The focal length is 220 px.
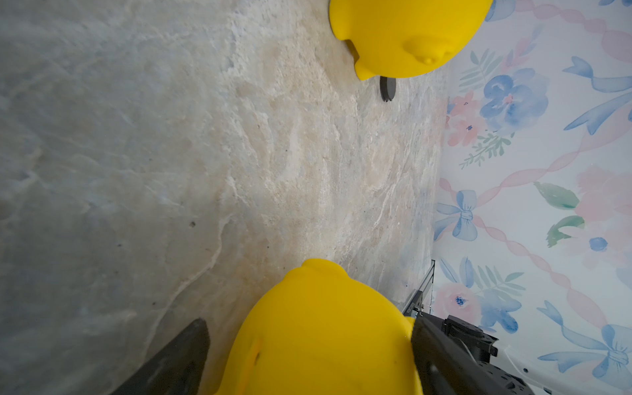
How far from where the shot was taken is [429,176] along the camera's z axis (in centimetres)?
52.9

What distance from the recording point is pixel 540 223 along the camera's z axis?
57.4 centimetres

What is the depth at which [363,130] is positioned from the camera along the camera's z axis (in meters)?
0.233

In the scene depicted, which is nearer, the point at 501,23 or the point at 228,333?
the point at 228,333

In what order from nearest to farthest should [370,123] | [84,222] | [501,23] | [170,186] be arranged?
[84,222] < [170,186] < [370,123] < [501,23]

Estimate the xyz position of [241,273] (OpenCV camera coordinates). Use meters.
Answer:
(-0.043, 0.041, 0.126)

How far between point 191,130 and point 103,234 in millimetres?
50

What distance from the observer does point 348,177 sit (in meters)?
0.219

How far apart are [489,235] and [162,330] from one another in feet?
2.553

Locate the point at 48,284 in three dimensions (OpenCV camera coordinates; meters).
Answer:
(-0.085, 0.026, 0.068)

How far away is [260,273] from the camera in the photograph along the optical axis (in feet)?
0.452

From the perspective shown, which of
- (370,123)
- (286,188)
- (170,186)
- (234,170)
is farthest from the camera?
(370,123)

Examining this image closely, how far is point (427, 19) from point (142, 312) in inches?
8.23

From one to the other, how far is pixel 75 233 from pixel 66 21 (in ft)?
0.204

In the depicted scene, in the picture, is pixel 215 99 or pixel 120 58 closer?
pixel 120 58

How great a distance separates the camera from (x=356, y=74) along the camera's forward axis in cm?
21.0

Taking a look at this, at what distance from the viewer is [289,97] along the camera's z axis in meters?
0.145

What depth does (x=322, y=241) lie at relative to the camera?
19.1cm

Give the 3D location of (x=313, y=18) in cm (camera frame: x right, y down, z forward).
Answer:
(-0.2, -11.6, 15.6)

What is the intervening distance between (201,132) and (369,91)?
0.621ft

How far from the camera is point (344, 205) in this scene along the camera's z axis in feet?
0.714

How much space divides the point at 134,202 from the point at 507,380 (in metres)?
0.384

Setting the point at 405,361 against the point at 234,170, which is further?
the point at 234,170
